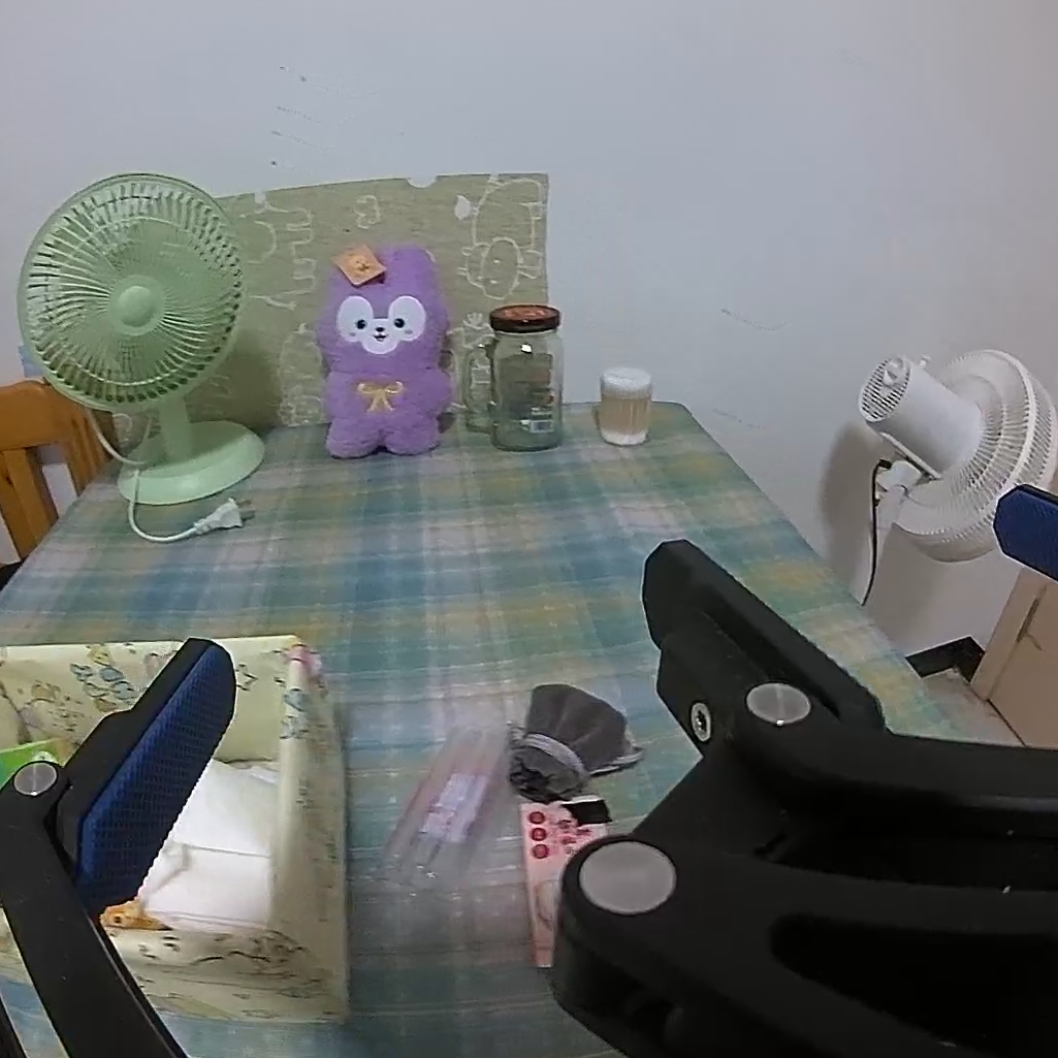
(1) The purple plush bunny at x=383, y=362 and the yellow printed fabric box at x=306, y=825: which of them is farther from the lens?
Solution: I think the purple plush bunny.
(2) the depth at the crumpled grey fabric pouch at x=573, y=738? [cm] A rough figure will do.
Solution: It's 29 centimeters away.
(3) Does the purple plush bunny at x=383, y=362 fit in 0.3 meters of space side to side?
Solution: Yep
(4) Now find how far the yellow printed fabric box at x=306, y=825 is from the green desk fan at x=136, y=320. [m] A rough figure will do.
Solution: 0.44 meters or so.
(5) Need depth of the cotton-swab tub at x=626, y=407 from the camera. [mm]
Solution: Somewhere near 656 millimeters.
